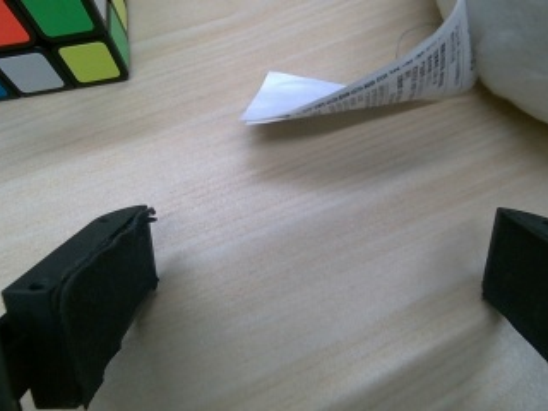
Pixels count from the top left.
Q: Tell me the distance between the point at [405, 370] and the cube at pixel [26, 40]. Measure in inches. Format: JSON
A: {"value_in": 5.5}
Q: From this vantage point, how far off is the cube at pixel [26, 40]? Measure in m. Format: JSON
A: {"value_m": 0.112}
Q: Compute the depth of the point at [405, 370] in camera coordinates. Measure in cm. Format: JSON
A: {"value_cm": 9.0}
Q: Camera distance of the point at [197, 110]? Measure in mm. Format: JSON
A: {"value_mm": 126}
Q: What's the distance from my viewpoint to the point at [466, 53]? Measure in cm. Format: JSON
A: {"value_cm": 10.8}
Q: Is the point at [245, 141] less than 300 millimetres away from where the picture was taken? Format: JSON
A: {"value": true}
